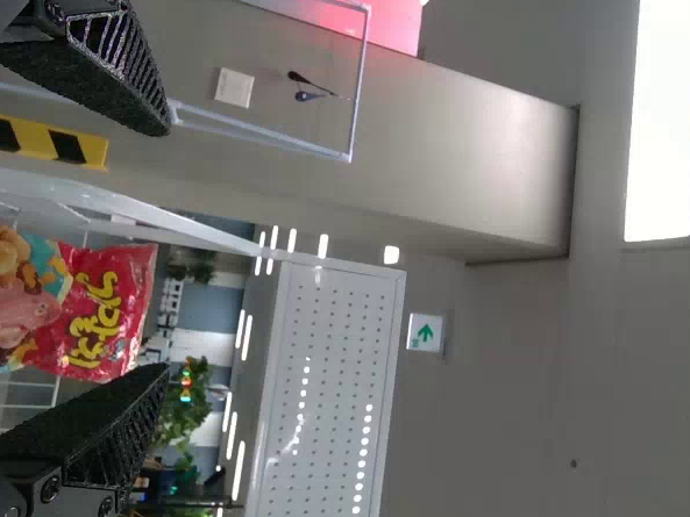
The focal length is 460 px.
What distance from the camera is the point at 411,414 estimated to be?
115.39 inches

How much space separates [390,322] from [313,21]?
1.471 metres

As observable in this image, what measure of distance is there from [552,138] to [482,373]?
123.9 cm

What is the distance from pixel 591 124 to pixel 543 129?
22.8 cm

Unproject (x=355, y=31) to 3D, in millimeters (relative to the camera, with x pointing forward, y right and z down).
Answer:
(1778, 42, -897)

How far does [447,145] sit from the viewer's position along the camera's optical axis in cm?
186.5

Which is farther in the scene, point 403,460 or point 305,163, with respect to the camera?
point 403,460

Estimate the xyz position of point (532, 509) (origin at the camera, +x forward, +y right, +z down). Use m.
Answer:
(1.990, 0.819, 1.100)

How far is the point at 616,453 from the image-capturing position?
5.475 feet

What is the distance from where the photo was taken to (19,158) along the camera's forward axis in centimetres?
153.5

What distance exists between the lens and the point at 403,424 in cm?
298.3

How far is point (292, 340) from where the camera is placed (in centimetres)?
63.2

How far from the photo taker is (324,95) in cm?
172.3

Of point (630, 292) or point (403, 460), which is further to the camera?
point (403, 460)

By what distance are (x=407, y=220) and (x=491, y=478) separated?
1385mm

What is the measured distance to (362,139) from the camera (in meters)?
1.757

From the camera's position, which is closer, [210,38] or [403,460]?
[210,38]

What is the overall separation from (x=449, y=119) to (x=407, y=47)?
339 millimetres

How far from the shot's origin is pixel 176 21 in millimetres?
1584

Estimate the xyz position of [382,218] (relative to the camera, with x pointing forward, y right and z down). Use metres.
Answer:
(1.850, 0.151, -0.161)

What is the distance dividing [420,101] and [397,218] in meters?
0.494
